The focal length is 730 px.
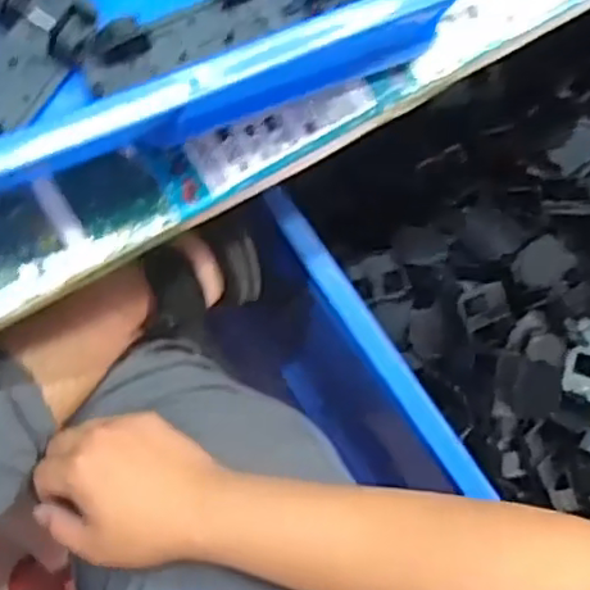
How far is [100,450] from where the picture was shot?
17.40 inches

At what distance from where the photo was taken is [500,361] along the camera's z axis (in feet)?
1.920

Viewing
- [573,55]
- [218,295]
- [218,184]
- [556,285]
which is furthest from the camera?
[573,55]

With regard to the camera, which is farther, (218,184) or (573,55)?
(573,55)

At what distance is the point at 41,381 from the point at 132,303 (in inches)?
3.41

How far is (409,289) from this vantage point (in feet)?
2.084

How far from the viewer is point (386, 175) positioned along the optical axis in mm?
790

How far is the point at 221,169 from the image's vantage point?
410mm

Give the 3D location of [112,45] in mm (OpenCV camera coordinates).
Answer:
(-99, -134, 384)

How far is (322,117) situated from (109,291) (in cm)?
18.8

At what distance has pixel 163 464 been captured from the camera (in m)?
0.448

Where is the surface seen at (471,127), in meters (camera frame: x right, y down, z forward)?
(0.162, -0.161, 0.759)

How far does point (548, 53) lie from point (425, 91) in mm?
334

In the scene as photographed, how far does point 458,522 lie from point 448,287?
24.4cm

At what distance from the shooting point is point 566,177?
0.692 meters

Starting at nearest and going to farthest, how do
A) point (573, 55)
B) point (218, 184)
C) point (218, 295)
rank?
point (218, 184) → point (218, 295) → point (573, 55)

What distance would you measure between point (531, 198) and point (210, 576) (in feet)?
1.359

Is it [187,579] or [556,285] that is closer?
[187,579]

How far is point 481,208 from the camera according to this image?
0.668 meters

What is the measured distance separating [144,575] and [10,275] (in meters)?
0.216

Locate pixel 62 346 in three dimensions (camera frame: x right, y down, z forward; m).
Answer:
(-0.162, 0.036, 0.483)

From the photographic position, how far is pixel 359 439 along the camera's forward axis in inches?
31.31
